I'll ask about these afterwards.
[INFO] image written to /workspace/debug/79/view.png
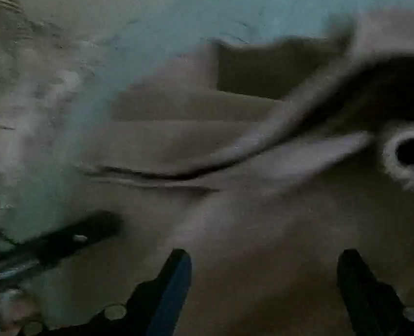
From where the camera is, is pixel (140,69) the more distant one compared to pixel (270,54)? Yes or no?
Yes.

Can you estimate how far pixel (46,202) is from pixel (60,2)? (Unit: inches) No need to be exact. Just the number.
18

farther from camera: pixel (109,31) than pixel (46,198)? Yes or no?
Yes.

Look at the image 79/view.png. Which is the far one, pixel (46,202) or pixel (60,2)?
pixel (60,2)

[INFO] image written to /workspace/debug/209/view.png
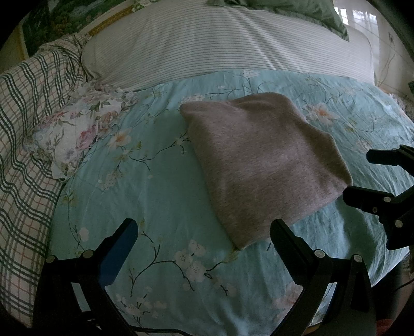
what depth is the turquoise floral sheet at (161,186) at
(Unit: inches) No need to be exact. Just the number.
11

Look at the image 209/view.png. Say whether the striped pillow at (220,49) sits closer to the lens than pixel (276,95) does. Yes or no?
No.

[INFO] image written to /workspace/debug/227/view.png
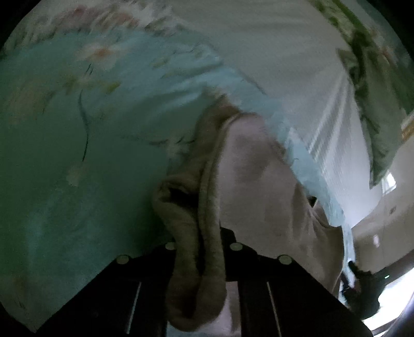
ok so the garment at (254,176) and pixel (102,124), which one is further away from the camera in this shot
garment at (254,176)

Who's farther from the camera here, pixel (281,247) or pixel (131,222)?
pixel (281,247)

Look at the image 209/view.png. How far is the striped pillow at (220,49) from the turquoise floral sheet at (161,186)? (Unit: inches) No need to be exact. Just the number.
20

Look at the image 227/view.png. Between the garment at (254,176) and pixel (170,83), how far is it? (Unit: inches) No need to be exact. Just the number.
7

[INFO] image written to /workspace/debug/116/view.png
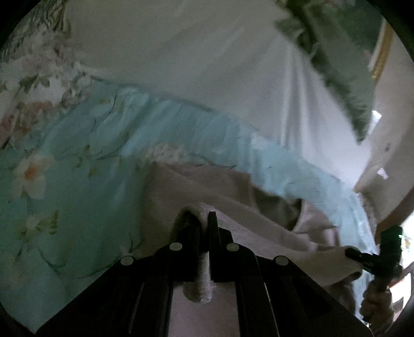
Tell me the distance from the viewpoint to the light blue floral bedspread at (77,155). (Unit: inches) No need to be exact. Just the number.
7

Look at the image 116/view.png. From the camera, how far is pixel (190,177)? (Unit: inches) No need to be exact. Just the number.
10

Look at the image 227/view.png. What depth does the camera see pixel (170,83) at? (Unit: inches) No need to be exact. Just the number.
8

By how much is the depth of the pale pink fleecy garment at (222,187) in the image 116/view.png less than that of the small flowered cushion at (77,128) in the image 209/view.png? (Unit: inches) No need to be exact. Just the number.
5

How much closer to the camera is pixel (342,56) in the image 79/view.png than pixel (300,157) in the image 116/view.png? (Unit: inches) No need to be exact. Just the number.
10

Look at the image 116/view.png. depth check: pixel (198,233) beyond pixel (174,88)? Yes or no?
No.

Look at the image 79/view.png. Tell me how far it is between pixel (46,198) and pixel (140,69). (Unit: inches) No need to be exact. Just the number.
11

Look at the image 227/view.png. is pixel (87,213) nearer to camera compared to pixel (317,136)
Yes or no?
Yes.

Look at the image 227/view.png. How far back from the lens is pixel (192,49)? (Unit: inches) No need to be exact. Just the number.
11

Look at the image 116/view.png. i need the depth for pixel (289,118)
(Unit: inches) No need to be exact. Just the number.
15

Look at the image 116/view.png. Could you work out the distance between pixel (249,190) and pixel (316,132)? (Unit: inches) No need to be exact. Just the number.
14

